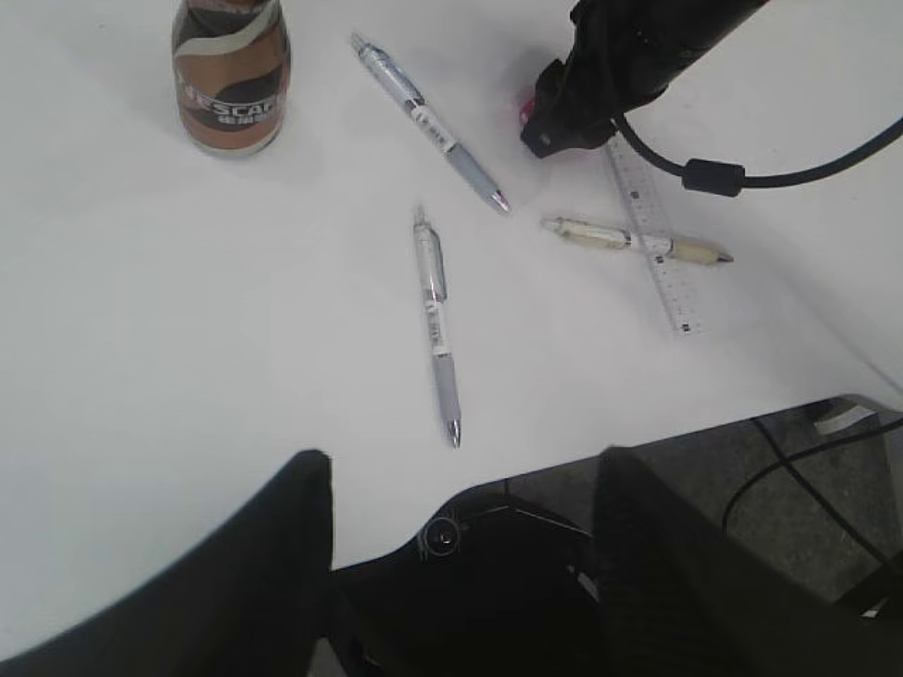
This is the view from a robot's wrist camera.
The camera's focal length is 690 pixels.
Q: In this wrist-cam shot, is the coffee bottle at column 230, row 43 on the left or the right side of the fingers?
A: To reach the coffee bottle at column 230, row 43, the hand has to go left.
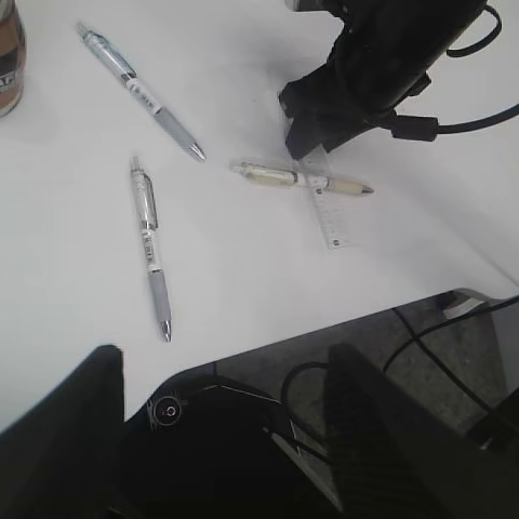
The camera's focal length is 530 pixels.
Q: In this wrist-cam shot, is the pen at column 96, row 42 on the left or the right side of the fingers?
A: To reach the pen at column 96, row 42, the hand has to go left.
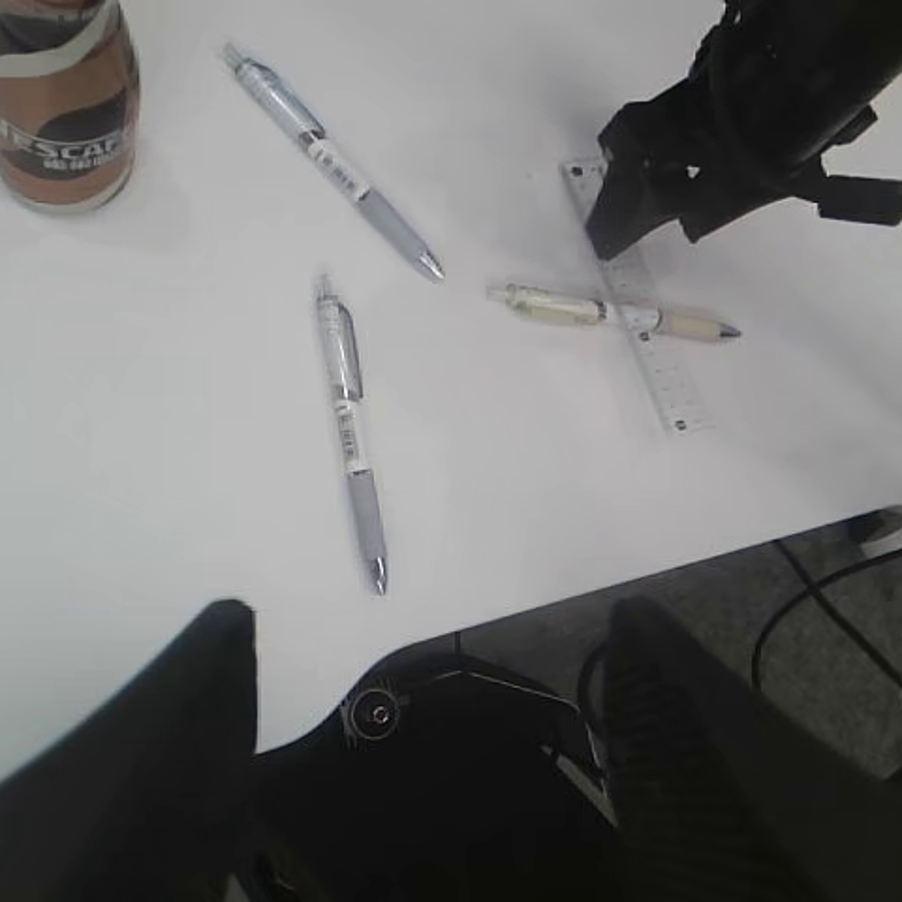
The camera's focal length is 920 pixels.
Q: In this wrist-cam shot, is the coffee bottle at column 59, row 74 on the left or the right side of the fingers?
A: To reach the coffee bottle at column 59, row 74, the hand has to go left.
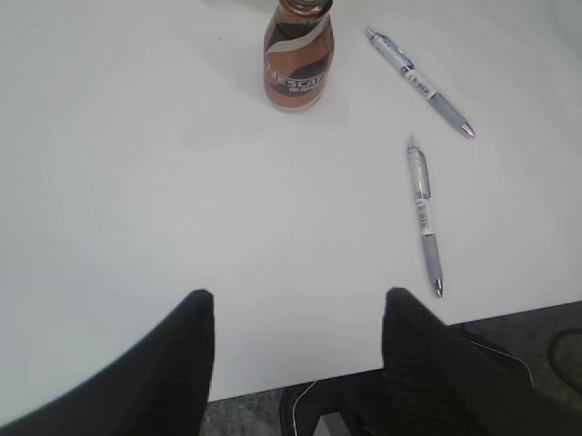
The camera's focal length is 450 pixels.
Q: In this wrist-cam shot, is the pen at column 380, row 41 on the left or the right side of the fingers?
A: To reach the pen at column 380, row 41, the hand has to go right.
